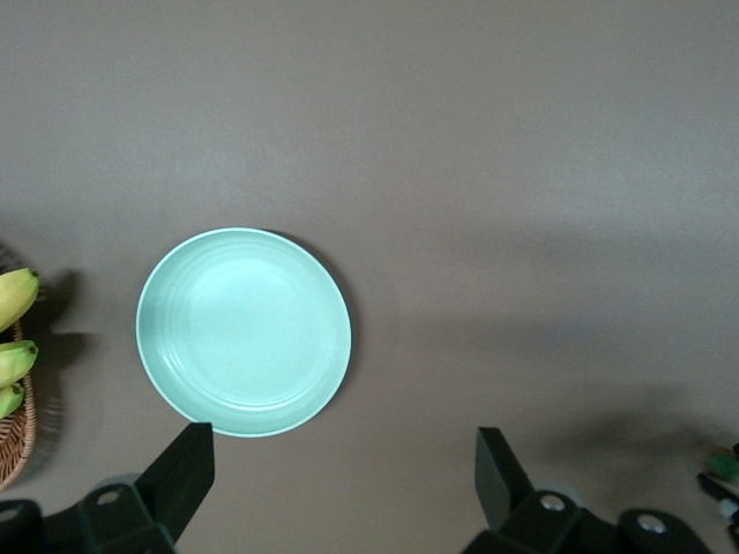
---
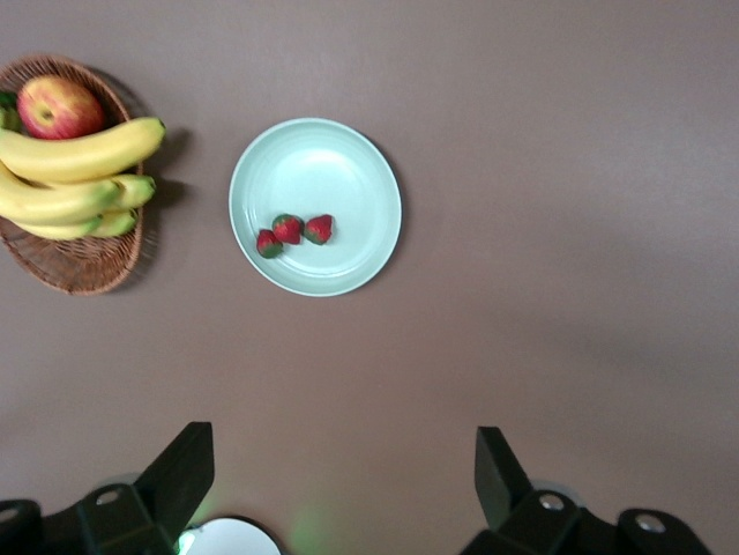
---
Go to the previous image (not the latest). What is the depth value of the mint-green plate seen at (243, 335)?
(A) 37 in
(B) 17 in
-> B
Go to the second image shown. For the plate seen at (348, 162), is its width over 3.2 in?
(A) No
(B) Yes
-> B
